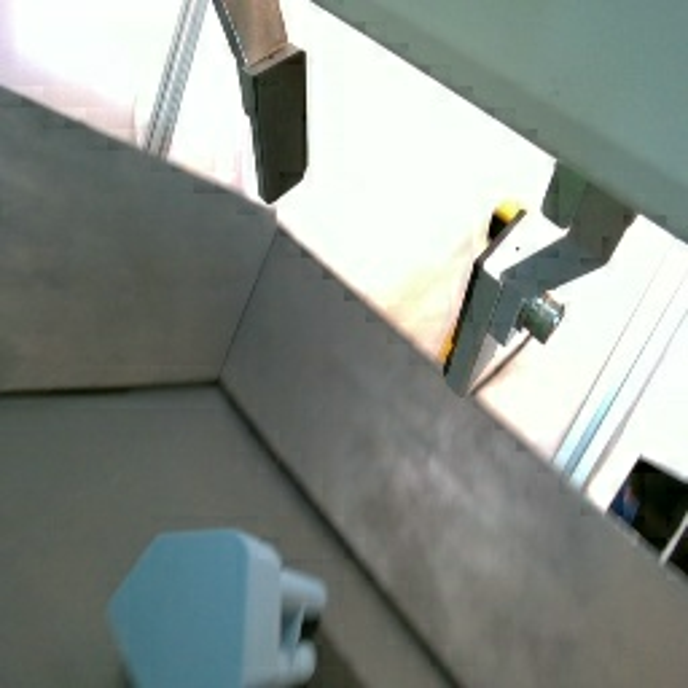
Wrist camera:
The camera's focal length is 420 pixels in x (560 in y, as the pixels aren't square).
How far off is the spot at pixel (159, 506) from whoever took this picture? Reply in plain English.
The spot at pixel (159, 506) sits 35.6 cm from the camera.
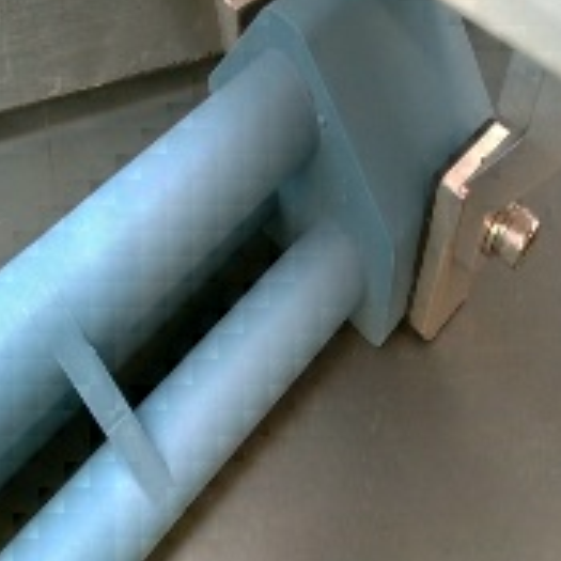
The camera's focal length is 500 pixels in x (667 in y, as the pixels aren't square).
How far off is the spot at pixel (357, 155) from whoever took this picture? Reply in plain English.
The spot at pixel (357, 155) sits 11.1 cm from the camera.
